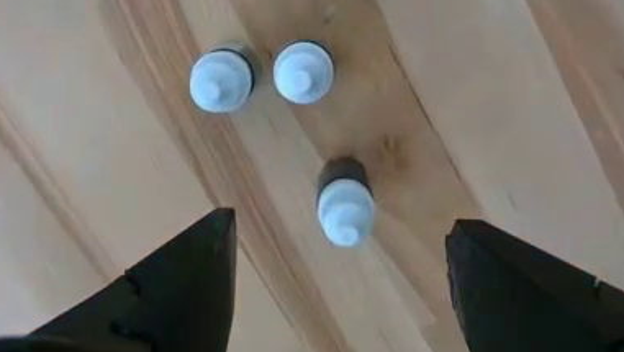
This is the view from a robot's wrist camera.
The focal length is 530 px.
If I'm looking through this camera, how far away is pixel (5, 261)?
about 20.9 cm

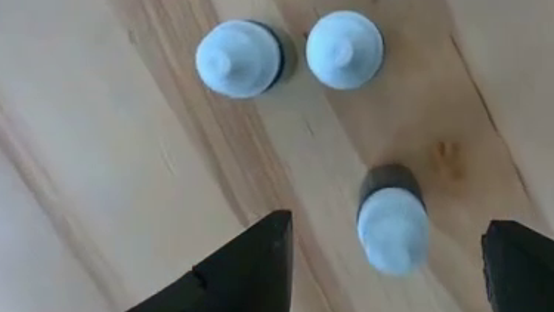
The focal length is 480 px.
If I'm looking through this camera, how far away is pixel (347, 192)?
about 14.8 cm

